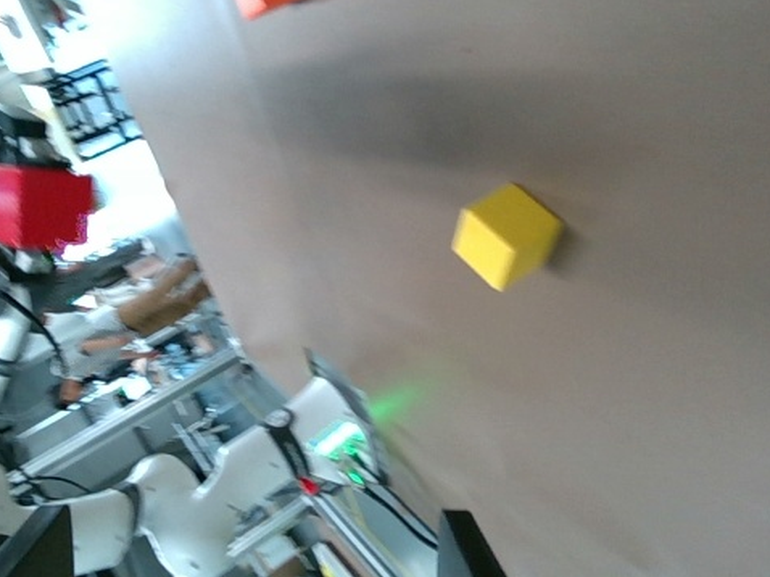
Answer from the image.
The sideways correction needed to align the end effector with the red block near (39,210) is 16 centimeters left.
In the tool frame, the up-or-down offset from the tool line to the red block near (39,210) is 9 centimeters up.
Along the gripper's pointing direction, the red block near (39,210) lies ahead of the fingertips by 26 centimeters.
